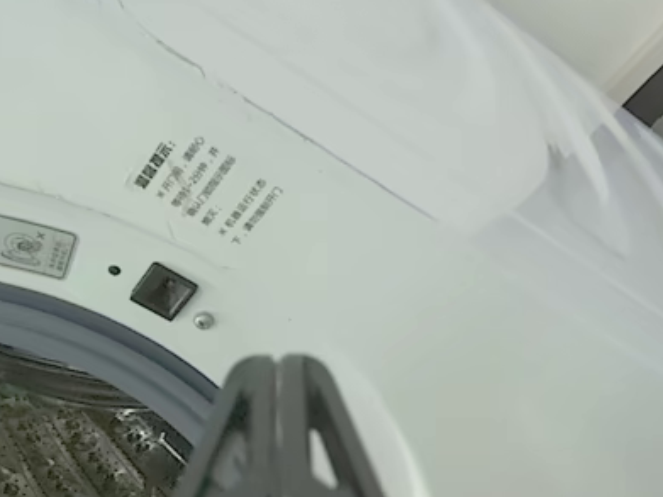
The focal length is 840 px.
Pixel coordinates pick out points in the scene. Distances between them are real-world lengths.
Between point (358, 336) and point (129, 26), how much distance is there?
0.496 ft

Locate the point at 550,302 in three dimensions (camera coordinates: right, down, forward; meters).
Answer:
(0.087, 0.022, 0.344)

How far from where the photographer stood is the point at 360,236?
0.320 metres

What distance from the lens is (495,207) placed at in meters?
0.374

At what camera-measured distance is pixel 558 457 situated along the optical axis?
0.392 meters

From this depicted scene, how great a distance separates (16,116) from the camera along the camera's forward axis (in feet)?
0.942

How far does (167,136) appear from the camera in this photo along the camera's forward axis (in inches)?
11.58

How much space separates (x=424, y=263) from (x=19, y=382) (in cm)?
61.6

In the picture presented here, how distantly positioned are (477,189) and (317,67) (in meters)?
0.089

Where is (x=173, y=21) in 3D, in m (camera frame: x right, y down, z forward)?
(-0.056, -0.079, 0.297)

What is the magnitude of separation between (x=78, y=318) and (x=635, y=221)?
353 mm

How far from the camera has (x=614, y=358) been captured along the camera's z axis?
0.361 m

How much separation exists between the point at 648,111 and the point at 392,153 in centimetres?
71.6

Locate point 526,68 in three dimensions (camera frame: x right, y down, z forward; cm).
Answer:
(15.2, -14.2, 69.4)

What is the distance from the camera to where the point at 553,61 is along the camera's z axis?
0.819m

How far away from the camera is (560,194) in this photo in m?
0.468

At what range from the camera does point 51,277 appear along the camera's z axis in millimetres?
350
